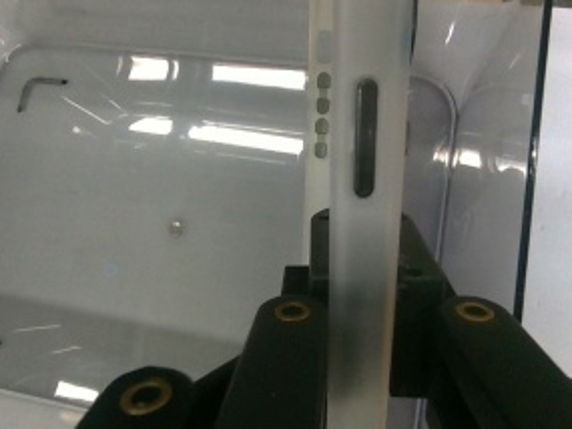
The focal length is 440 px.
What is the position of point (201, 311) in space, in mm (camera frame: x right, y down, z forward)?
(-36, 42, 189)

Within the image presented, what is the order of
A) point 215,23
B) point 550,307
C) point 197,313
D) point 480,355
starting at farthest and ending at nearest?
point 215,23 → point 197,313 → point 550,307 → point 480,355

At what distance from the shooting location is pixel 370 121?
67 mm

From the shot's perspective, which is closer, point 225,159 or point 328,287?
point 328,287

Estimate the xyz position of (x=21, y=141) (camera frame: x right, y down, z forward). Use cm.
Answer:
(-12.8, -3.6, 22.0)

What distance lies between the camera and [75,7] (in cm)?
22.6

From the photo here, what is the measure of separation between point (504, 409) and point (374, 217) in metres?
0.033

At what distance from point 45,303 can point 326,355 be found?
0.598ft

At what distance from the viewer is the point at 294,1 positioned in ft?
0.670

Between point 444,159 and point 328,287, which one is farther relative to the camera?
point 444,159

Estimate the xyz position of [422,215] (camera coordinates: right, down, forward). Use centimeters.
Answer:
(5.7, 0.0, 17.8)

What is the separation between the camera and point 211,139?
20.1 centimetres

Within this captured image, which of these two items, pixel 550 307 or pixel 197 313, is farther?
pixel 197 313

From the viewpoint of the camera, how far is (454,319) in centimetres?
7.0

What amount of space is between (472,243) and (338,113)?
5.02 inches

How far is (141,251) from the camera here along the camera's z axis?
199 mm

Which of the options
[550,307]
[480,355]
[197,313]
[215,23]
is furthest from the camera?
[215,23]

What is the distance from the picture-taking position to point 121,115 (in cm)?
21.2

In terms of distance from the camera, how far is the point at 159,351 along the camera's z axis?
190mm

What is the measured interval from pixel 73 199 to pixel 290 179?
103 mm

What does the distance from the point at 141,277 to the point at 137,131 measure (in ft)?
0.224

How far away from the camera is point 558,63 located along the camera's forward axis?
0.178 m
